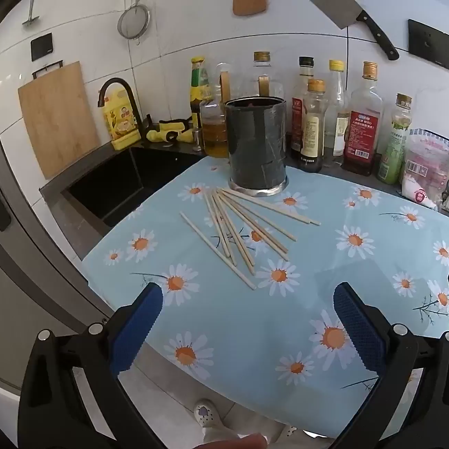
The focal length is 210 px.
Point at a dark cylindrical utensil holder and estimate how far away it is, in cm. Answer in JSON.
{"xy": [256, 120], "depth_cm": 29.5}
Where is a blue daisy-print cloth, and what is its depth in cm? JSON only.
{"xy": [275, 348], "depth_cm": 19.3}
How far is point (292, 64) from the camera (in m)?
0.392
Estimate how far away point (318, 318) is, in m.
0.214
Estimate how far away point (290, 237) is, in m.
0.305
